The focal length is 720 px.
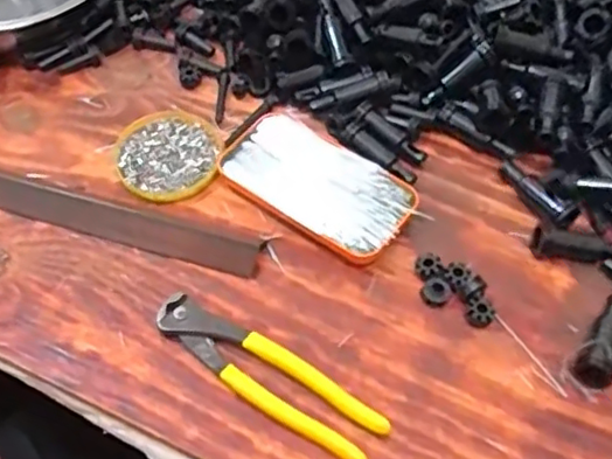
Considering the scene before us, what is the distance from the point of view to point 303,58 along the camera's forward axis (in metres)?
0.605

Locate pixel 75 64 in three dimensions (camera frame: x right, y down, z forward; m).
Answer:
(-0.205, -0.147, 0.631)

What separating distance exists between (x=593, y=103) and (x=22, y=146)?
0.462m

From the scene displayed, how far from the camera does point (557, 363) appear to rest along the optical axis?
48.6 centimetres

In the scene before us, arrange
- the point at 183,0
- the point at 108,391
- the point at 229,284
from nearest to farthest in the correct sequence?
the point at 108,391, the point at 229,284, the point at 183,0

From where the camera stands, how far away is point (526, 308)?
506 millimetres

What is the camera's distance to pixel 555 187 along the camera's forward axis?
1.754 ft

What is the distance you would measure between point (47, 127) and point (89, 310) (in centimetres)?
18.0

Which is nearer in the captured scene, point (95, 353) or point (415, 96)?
point (95, 353)

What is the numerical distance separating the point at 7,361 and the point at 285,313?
0.193 metres

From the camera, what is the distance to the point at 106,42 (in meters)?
0.636

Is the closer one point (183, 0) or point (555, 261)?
point (555, 261)

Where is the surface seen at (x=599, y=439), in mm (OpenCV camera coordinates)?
(182, 131, 456)

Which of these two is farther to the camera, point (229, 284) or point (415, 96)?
point (415, 96)

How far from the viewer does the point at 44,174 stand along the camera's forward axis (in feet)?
1.857

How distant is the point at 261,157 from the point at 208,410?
0.203 metres

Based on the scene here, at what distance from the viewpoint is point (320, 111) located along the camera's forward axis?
0.598 m

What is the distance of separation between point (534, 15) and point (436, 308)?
0.272 meters

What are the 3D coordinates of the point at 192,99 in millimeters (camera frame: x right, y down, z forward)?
(-98, -111, 612)

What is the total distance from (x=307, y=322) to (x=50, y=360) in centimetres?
17.6

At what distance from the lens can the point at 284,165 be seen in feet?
1.815

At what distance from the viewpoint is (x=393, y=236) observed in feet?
1.723

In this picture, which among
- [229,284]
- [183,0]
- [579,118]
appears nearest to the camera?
[229,284]
